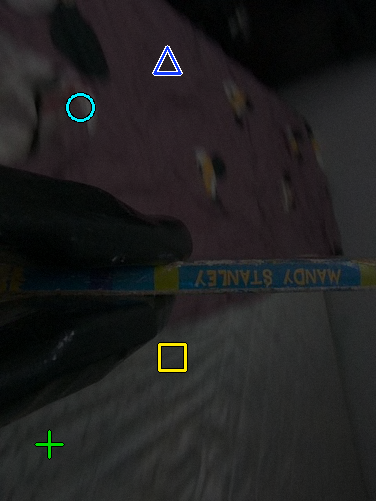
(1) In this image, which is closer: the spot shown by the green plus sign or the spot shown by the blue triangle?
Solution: the spot shown by the green plus sign
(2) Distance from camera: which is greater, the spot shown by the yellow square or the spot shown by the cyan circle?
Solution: the spot shown by the yellow square
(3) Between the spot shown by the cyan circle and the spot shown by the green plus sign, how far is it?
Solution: 31.1 centimetres
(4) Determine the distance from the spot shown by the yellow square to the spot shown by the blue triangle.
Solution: 52.0 centimetres
